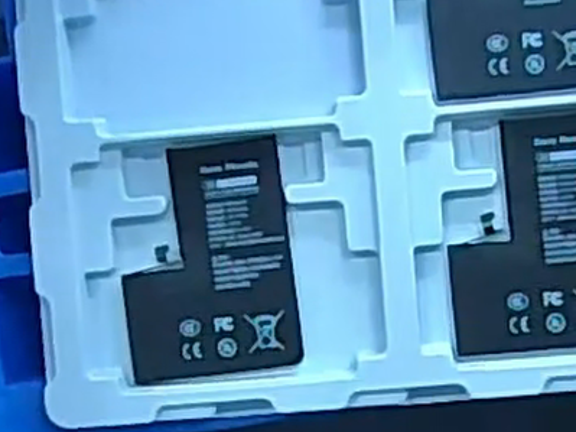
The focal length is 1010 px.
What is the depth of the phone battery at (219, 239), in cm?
39.7
